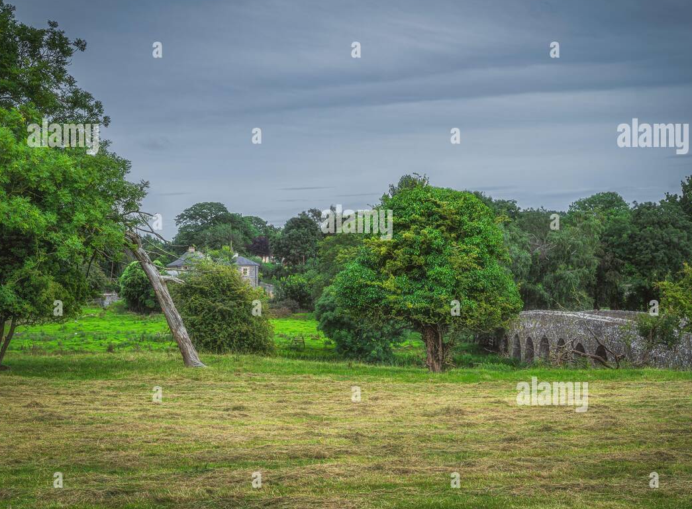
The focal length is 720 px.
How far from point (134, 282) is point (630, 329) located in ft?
168

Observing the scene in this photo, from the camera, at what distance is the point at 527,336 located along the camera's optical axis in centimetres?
4923

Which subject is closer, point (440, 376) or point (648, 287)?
point (440, 376)

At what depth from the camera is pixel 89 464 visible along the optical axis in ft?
38.2

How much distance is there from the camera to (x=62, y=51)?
2824 centimetres

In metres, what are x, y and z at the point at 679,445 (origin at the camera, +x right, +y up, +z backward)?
(6.03, -3.45, -12.99)

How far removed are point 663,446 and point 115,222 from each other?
69.4ft

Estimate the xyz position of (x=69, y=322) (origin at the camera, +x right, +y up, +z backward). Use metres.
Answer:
(-23.14, -5.71, -60.87)

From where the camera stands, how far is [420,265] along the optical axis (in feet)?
96.1

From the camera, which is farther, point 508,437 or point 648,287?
point 648,287

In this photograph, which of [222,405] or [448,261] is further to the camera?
[448,261]

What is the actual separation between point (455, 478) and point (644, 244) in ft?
200

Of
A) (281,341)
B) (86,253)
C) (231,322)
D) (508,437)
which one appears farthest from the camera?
(281,341)

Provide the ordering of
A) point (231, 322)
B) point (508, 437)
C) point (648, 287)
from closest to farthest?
point (508, 437), point (231, 322), point (648, 287)

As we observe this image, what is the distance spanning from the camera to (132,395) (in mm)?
20144

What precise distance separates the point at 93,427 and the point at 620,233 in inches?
2431

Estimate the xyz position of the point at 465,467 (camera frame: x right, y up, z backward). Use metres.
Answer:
(1.90, -3.38, -11.45)

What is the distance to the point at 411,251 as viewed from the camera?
28916 mm

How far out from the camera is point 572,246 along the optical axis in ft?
187

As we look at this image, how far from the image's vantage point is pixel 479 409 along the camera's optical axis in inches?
689

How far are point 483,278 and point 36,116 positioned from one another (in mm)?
17332

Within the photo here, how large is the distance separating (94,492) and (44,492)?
26.9 inches

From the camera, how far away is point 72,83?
95.0 feet
